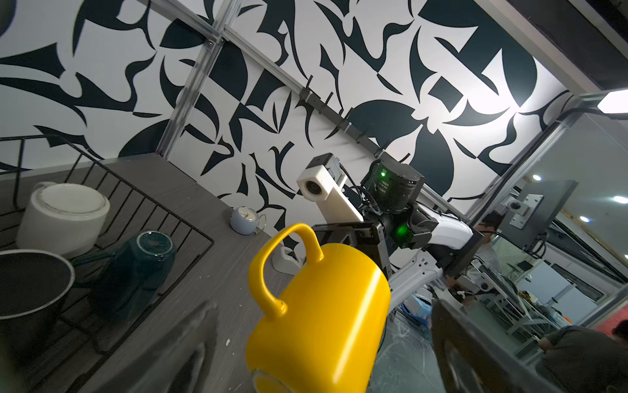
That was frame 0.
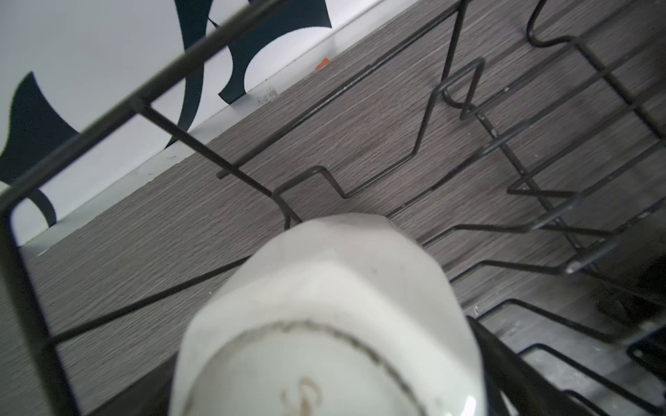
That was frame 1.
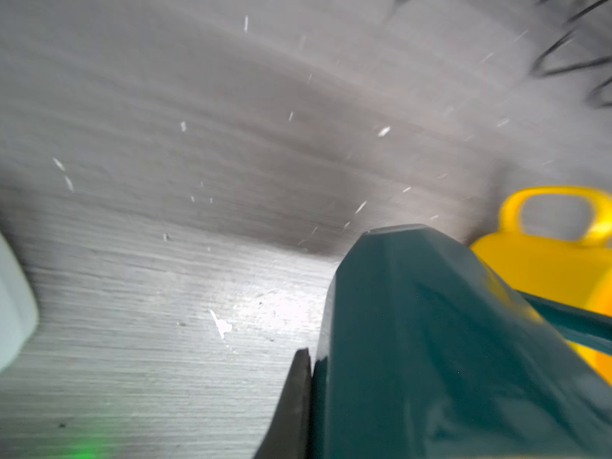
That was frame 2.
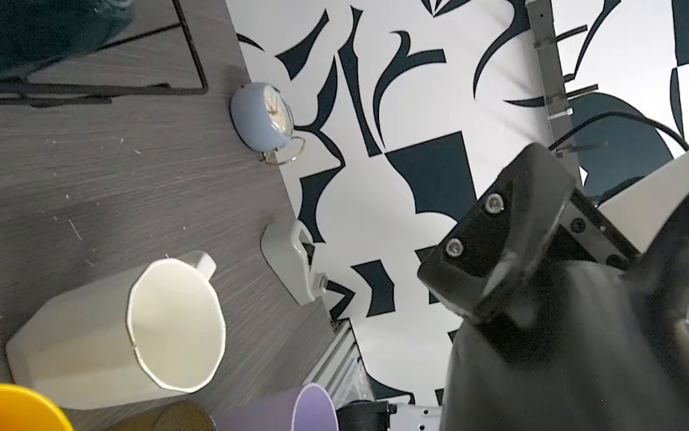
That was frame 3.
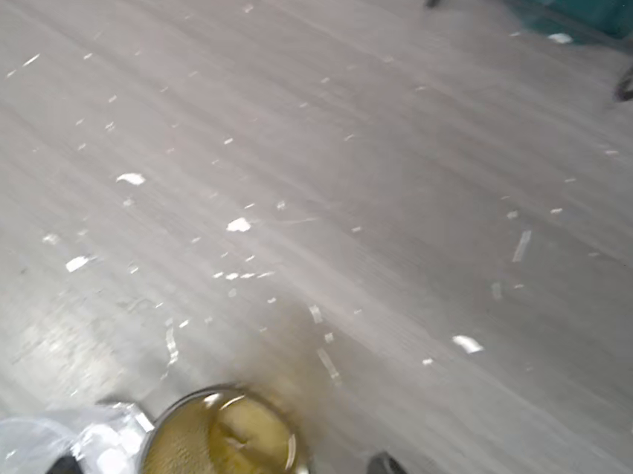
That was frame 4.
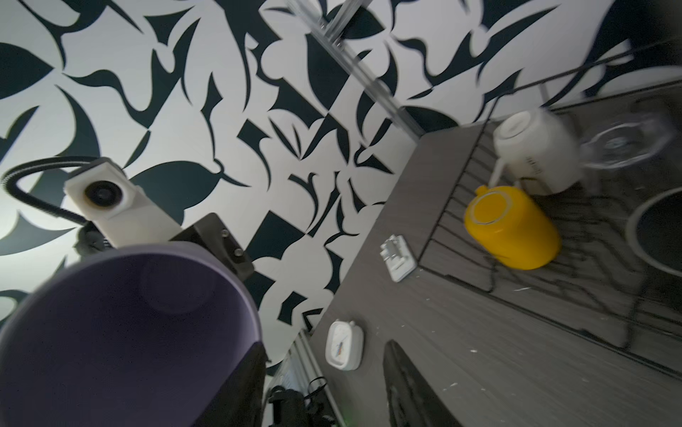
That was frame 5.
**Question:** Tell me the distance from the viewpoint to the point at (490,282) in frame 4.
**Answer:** 0.290 m

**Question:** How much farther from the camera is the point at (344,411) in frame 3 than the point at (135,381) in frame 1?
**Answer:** 0.313 m

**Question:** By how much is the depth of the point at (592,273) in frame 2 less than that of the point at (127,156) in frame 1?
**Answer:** 0.083 m

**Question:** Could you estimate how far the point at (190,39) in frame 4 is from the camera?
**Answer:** 0.309 m

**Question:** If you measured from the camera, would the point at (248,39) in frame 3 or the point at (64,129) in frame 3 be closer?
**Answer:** the point at (64,129) in frame 3

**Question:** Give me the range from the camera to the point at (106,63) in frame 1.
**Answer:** 0.152 m

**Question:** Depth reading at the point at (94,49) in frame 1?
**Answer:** 0.144 m

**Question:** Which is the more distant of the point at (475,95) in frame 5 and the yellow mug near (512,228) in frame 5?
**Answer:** the point at (475,95) in frame 5

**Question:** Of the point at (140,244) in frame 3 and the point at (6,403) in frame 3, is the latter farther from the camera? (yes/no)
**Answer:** no

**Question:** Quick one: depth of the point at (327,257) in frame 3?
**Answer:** 0.833 m

